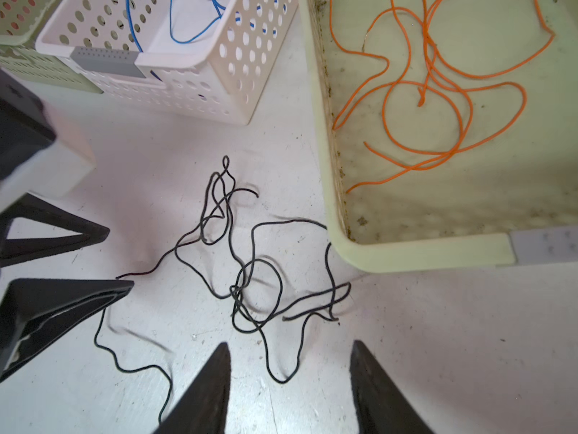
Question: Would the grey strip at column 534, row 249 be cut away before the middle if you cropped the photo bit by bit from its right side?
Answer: yes

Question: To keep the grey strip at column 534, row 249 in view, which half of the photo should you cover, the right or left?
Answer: left

